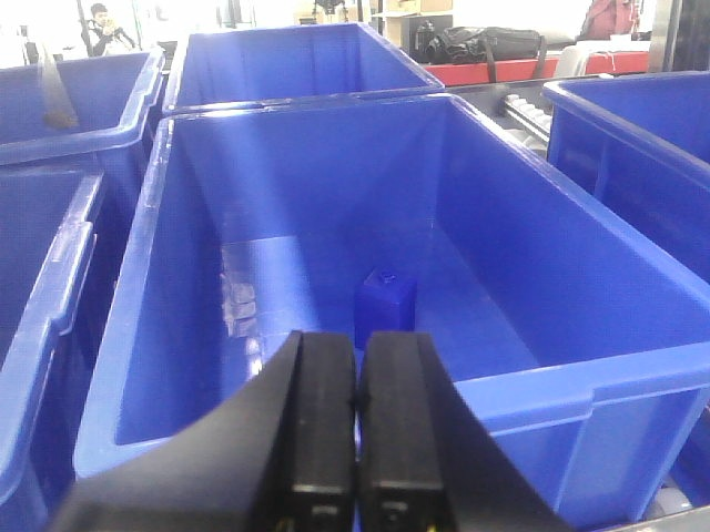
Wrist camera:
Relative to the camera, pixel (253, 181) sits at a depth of 26 inches.
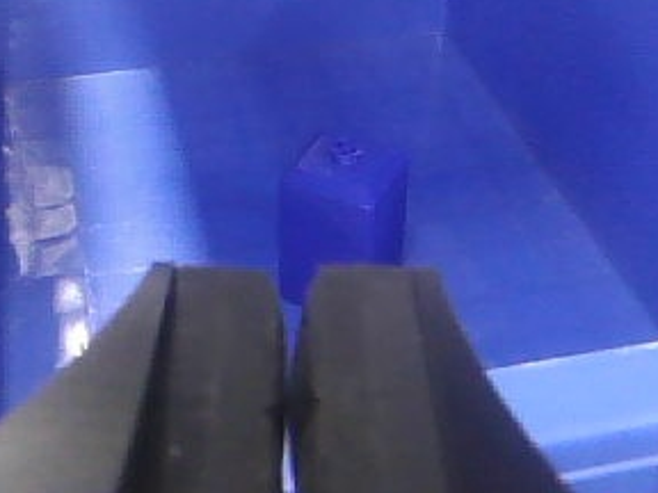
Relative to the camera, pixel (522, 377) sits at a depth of 11 inches.
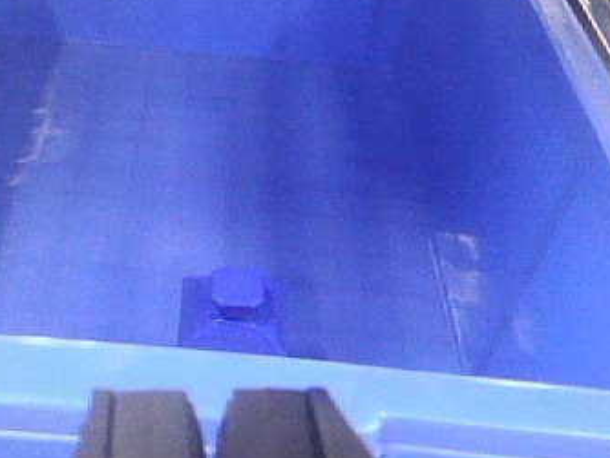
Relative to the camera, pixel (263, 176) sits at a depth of 22 inches.
